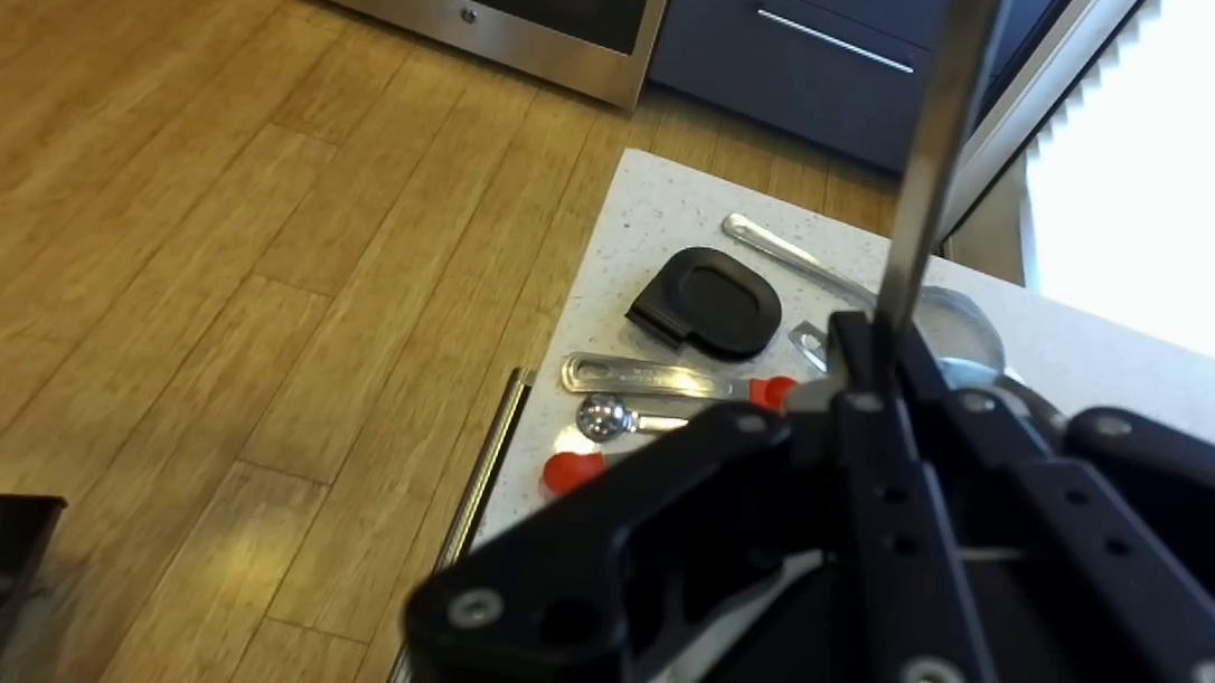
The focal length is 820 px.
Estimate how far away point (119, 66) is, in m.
1.468
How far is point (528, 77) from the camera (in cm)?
180.3
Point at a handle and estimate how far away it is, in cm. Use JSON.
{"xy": [952, 89], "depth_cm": 11.9}
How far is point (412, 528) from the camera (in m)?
1.174
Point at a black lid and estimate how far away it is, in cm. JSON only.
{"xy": [716, 303], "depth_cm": 39.9}
